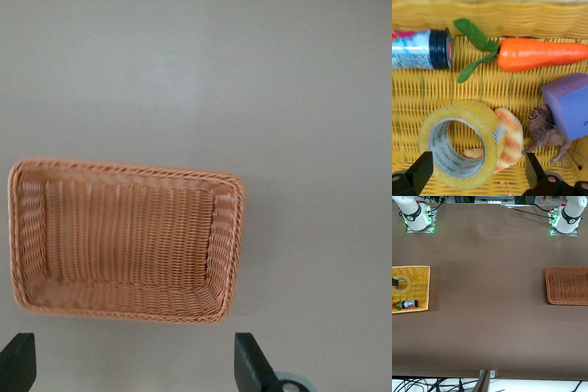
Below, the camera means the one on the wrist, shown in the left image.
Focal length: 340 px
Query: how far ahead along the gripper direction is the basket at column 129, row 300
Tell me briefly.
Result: 14.8 inches ahead.
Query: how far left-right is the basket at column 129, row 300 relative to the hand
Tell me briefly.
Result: It's 1.4 inches left.
